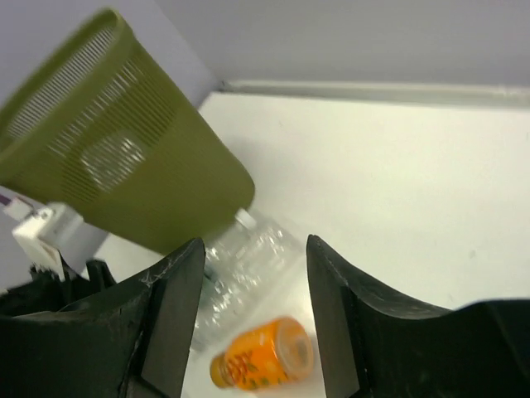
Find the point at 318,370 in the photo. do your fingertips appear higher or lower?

Higher

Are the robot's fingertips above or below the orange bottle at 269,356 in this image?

Above

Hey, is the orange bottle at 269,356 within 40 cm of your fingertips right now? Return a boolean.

True

